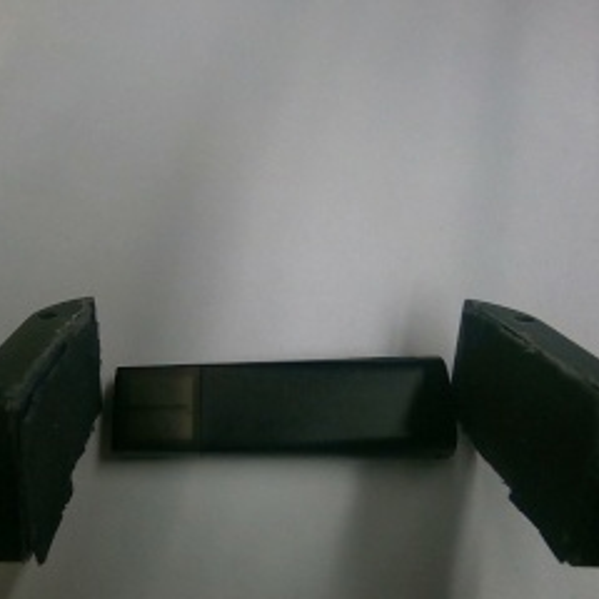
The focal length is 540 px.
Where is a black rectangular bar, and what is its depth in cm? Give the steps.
Pixel: (355, 405)
Edges: (113, 406), (450, 406)
Span in pixels = 450 - 113 = 337 px
Real span: about 6.0 cm
Depth = focal length * real span / span in pixels = 540 * 6.0 / 337 = 9.6 cm
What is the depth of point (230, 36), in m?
0.142
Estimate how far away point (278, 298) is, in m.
0.113
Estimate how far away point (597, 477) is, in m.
0.061
